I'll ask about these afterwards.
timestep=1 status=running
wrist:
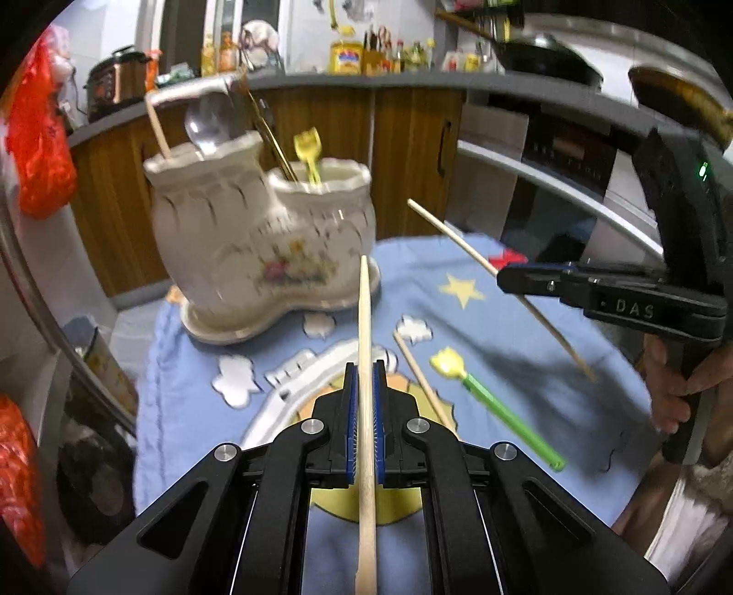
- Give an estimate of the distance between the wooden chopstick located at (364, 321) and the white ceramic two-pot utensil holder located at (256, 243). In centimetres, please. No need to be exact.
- 9 cm.
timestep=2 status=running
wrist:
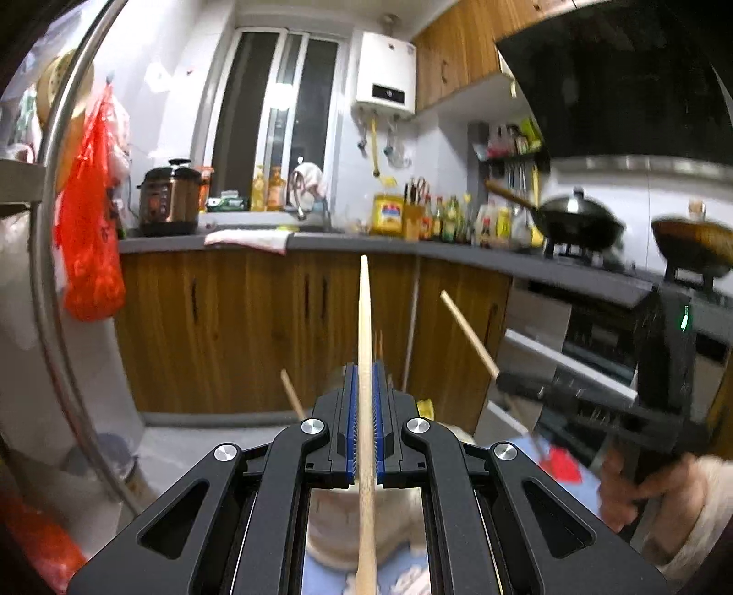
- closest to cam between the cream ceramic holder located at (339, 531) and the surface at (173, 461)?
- The cream ceramic holder located at (339, 531).
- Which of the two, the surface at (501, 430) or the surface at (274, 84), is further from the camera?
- The surface at (274, 84).
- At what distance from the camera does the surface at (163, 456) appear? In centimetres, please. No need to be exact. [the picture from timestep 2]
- 75 cm.
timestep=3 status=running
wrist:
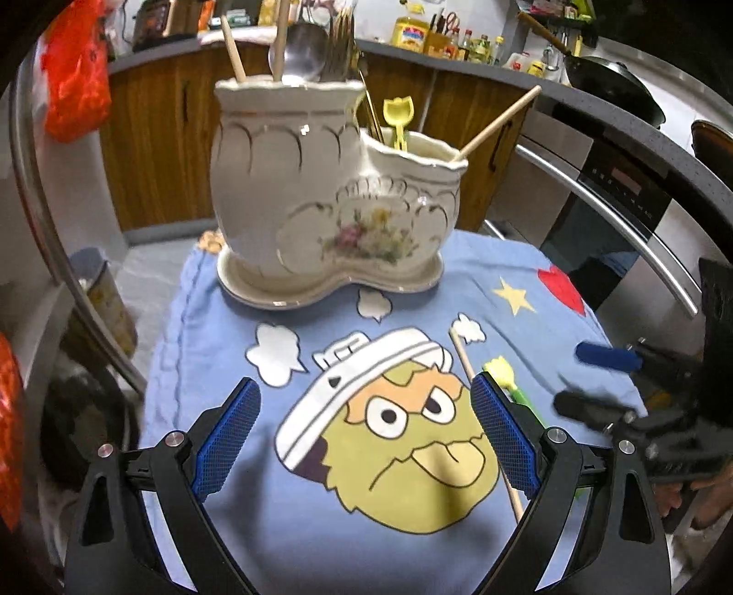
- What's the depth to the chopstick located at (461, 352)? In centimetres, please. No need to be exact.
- 21 cm.
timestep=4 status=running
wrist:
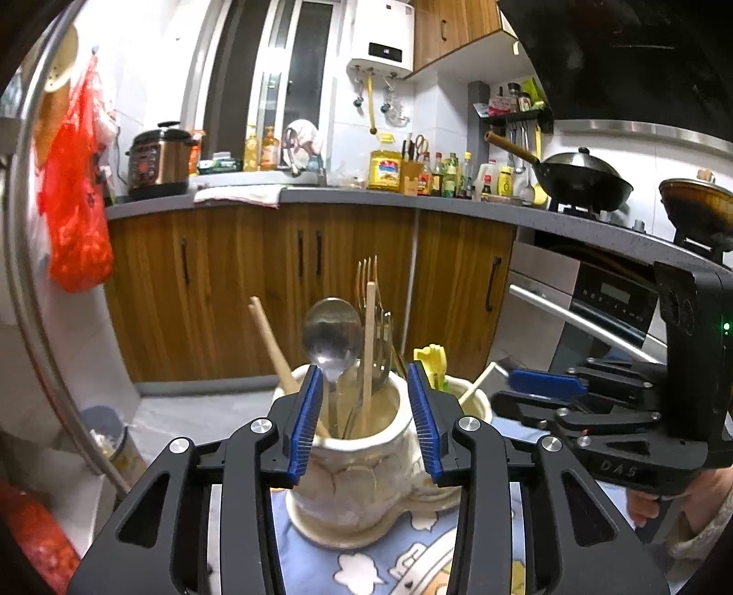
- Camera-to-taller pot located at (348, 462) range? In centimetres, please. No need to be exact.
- 13 cm.
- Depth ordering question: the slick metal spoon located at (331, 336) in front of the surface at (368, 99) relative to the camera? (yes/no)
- Yes.
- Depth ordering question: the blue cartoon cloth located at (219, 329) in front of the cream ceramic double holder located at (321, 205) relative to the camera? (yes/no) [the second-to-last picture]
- No.
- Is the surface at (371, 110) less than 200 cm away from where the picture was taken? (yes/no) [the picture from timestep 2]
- Yes.
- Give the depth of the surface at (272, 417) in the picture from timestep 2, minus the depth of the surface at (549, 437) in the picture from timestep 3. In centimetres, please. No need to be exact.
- 99 cm.
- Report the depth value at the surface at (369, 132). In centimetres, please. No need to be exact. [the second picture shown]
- 140 cm.
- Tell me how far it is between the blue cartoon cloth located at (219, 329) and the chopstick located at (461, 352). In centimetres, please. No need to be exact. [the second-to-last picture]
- 18 cm.
